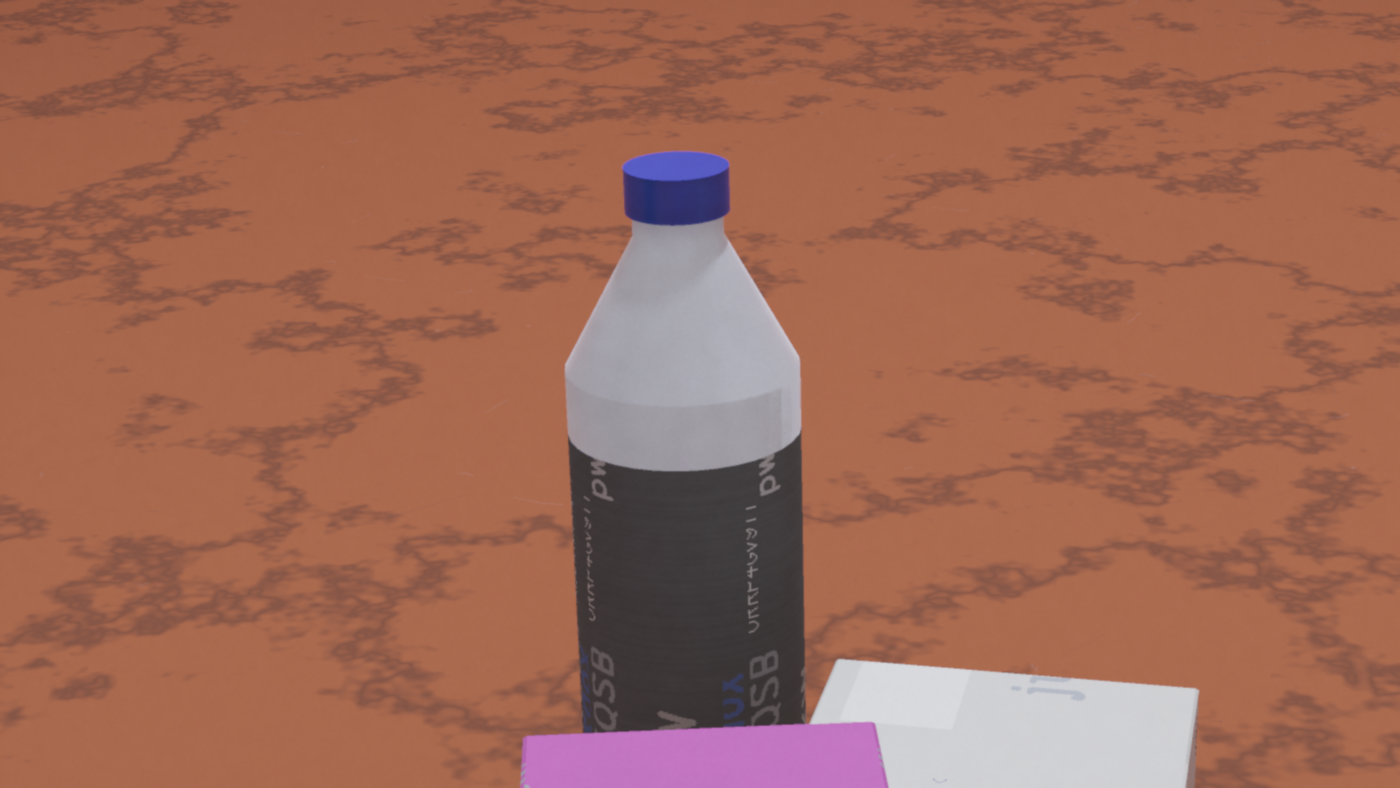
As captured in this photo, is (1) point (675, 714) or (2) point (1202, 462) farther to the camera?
(2) point (1202, 462)

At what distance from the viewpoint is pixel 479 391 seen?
112.6 cm

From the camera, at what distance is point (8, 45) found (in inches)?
70.28

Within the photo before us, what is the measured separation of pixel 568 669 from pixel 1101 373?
0.35 metres

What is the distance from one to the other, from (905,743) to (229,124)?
3.208 ft

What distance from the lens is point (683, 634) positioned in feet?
2.45

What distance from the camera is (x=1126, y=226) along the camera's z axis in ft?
4.34

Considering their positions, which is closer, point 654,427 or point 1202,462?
point 654,427

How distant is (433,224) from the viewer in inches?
53.58

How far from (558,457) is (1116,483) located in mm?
222

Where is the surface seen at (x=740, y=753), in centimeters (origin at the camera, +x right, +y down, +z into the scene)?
(0.7, 6.6, 47.7)

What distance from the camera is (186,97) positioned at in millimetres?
1633

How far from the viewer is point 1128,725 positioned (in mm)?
690

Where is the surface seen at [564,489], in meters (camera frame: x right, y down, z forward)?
(-0.053, 0.037, 1.021)

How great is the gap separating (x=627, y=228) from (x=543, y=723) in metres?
0.54

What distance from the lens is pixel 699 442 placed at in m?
0.73
